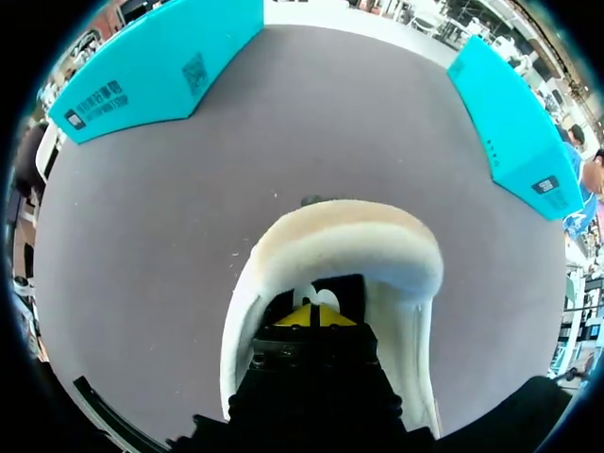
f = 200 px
depth reading for pixel (x=168, y=142) = 6 in
d(pixel (x=453, y=112), pixel (x=277, y=73)) = 11 in
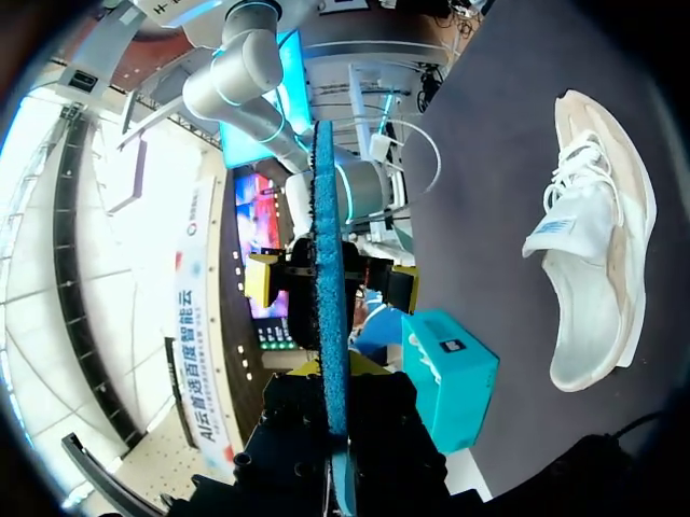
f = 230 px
depth reading for pixel (x=504, y=323) = 14 in
d(pixel (x=156, y=255), pixel (x=361, y=347)) = 226 in
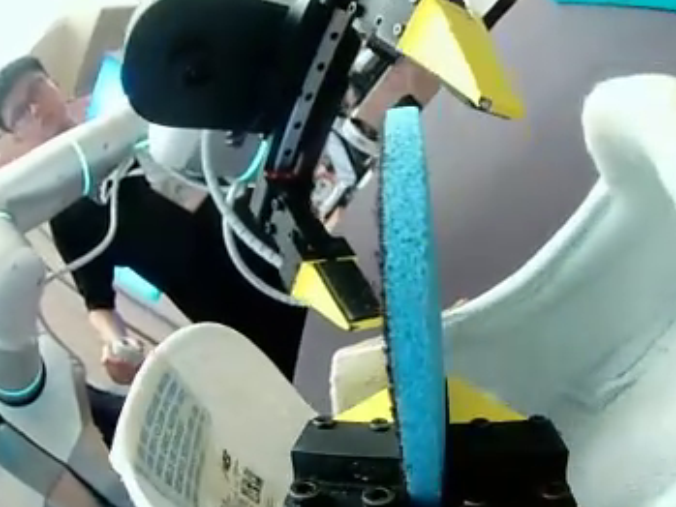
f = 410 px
depth reading for pixel (x=200, y=302) = 31 in
d(pixel (x=206, y=91), pixel (x=463, y=111)) = 18 in
